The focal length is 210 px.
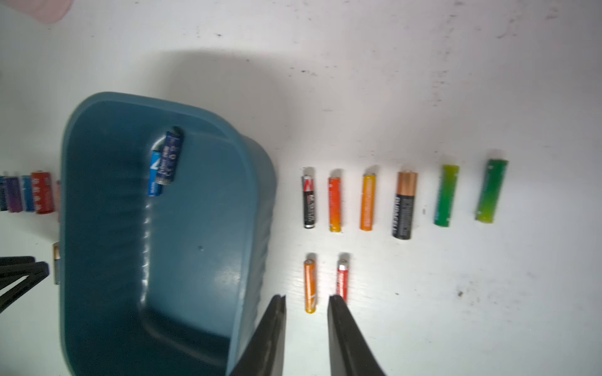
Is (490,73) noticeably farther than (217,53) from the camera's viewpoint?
No

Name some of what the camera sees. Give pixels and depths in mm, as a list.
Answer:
- small orange battery (310, 283): 184 mm
- storage box (130, 260): 222 mm

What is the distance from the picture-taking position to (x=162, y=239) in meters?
0.22

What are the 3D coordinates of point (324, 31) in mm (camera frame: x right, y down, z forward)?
(20, -116, 168)

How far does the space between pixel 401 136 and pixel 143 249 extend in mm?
274

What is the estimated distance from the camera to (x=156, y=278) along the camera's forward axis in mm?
231

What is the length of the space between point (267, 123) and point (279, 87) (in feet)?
0.10

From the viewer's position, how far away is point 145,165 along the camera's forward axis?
0.710 feet

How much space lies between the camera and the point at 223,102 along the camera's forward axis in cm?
19.3

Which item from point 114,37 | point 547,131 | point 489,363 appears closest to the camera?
point 547,131

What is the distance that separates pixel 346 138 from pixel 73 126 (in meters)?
0.21

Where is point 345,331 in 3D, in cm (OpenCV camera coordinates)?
(1.5, 4.5, 7.1)

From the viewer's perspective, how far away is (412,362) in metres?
0.18

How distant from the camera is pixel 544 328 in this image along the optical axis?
0.513 feet

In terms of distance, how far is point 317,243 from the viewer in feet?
0.62

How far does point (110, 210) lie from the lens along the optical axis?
0.646ft

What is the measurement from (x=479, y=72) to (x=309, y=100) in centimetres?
12.2

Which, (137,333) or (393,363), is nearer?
(393,363)
